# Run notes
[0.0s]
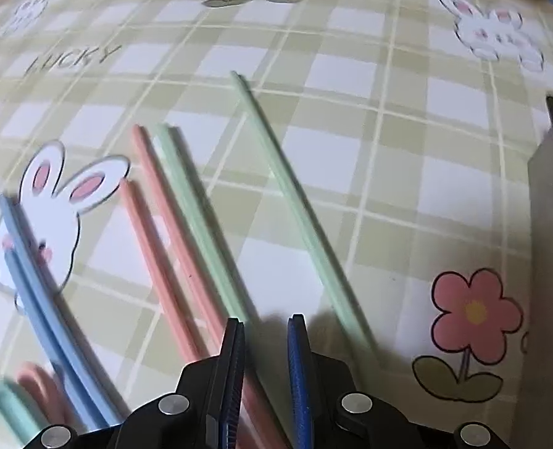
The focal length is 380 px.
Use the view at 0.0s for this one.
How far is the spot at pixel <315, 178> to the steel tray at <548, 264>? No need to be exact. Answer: 105 mm
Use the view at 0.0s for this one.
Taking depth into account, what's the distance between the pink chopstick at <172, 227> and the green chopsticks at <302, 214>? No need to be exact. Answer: 54 mm
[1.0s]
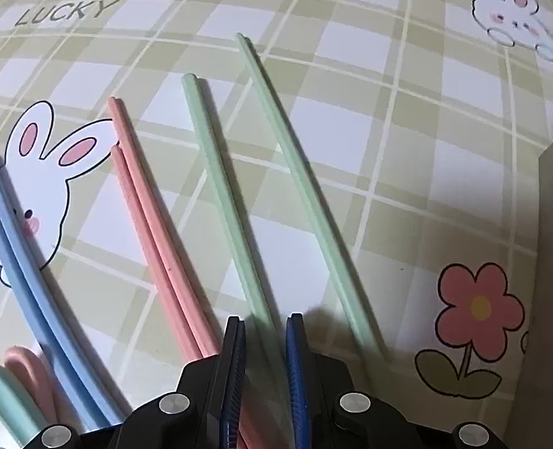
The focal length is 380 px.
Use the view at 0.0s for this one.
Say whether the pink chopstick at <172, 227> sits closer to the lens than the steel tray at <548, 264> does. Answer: No
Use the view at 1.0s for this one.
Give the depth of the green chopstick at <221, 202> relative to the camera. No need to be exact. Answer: 147 mm
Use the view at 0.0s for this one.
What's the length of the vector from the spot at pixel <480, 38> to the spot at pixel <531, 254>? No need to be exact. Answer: 163 mm
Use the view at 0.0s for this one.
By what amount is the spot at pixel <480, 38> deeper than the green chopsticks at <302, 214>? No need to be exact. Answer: 58 mm
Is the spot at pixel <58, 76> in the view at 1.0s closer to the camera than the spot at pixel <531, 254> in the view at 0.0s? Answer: No
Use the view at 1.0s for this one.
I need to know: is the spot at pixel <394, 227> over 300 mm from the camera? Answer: No
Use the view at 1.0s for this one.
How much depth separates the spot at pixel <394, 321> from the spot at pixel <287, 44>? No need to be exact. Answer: 53 mm
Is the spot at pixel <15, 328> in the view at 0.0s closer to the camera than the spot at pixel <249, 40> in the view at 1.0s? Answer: Yes
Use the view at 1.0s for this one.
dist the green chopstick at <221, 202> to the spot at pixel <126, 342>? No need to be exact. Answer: 64 mm
